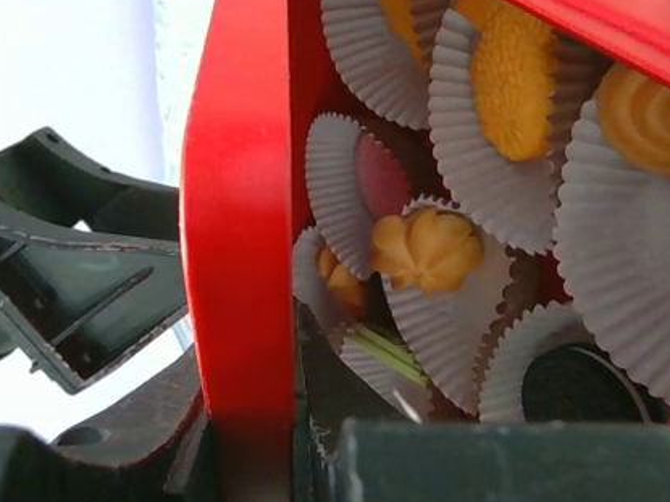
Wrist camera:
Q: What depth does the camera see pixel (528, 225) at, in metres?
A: 0.199 m
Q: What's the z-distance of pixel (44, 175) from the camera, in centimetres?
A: 30.7 cm
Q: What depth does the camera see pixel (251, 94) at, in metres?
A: 0.079 m
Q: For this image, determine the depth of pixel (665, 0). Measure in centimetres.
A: 12.9 cm
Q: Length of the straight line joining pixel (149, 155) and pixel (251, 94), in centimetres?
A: 60.8 cm
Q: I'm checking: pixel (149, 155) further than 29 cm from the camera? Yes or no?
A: Yes
